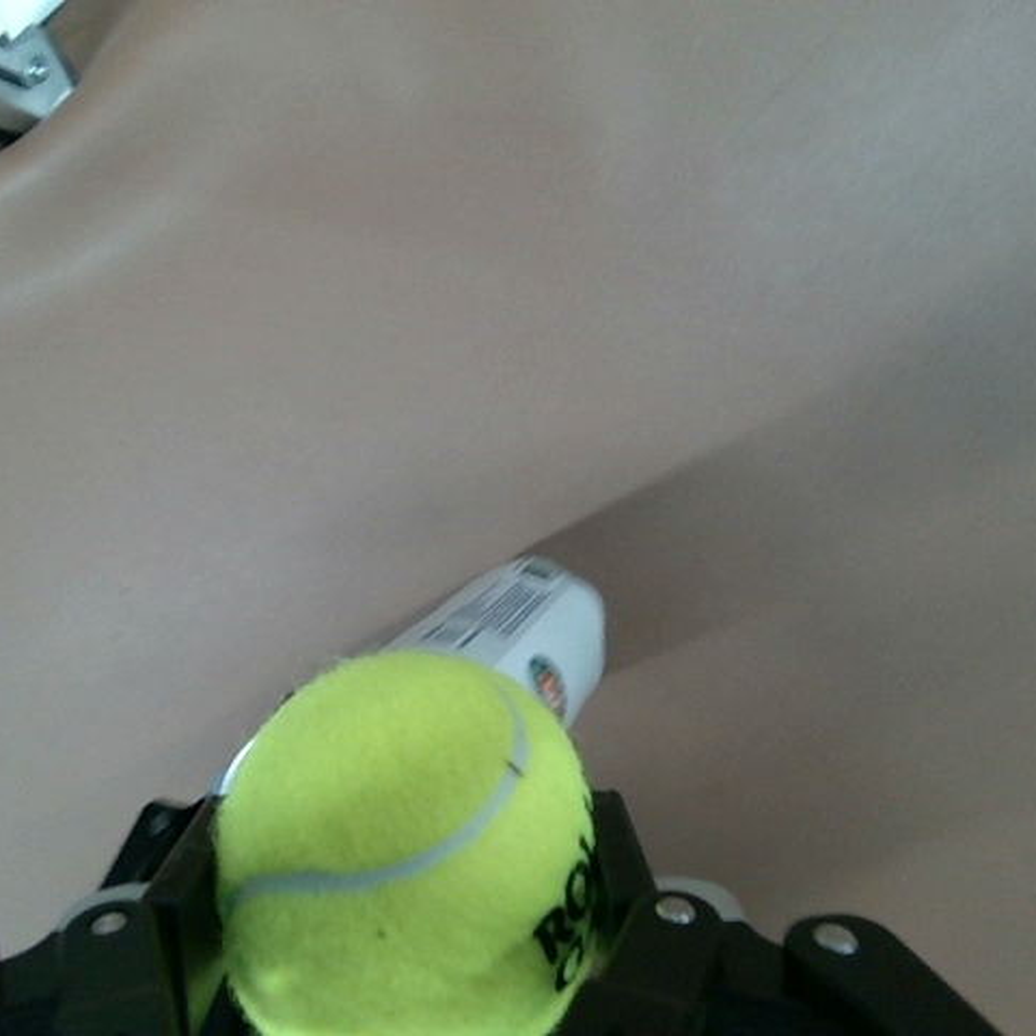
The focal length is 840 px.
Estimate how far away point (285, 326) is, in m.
0.42
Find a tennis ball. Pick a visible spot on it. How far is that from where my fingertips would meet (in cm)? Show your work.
Where the fingertips would meet: at (414, 825), depth ≈ 16.4 cm
Tennis ball: at (404, 829), depth ≈ 11.3 cm
Ahead = object depth - fingertip depth = 11.3 - 16.4 = -5.1 cm
Right of the fingertips ≈ 0.2 cm
Down from the fingertips ≈ -1.8 cm
Straight-line distance = √(ahead² + right² + down²) = √((-5.1)² + 0.2² + (-1.8)²) = 5.4 cm
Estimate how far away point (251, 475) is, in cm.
43.6
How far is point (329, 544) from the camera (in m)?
0.43
